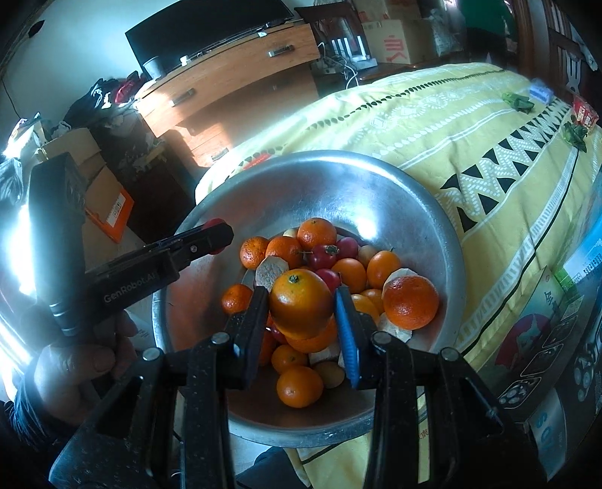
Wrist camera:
Operator: Is the orange at (301, 302) too wide to fit between the fingers when they open to 8 centimetres?
Robot: Nope.
Operator: From the camera's viewpoint, does the steel basin at (376, 176) sit closer or farther than the orange at (301, 302)?
Robot: farther
Operator: with the steel basin at (376, 176) as reference, is the orange at (301, 302) up or down in the image
Robot: down
